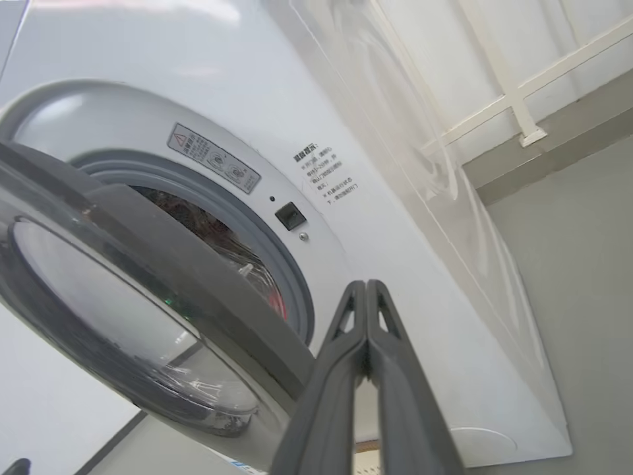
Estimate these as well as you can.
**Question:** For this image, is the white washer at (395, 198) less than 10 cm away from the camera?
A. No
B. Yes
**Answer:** A. No

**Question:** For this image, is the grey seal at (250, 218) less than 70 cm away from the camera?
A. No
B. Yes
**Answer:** B. Yes

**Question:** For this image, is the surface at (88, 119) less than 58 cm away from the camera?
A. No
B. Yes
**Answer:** B. Yes

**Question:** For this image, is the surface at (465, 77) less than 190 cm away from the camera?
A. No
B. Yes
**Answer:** B. Yes

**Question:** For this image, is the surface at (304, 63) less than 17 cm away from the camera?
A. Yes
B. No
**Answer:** B. No

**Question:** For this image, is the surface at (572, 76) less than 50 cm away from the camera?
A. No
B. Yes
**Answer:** A. No

